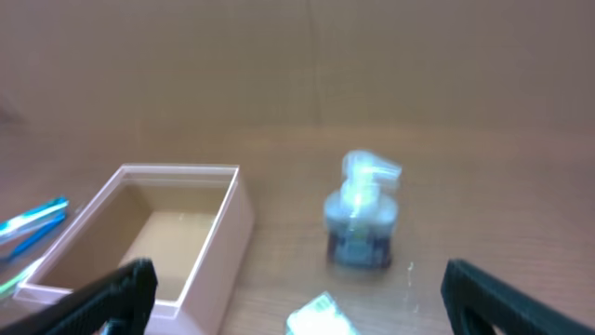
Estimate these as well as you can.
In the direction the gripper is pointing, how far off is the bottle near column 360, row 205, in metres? 0.197m.
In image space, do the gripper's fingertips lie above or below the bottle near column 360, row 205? In the picture, the gripper's fingertips are below the bottle near column 360, row 205.
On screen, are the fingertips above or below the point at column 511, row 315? In the shot, the fingertips are above the point at column 511, row 315.
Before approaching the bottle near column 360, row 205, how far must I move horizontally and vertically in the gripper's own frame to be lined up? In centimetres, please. The gripper should go 6.7cm to the right and 9.6cm down.
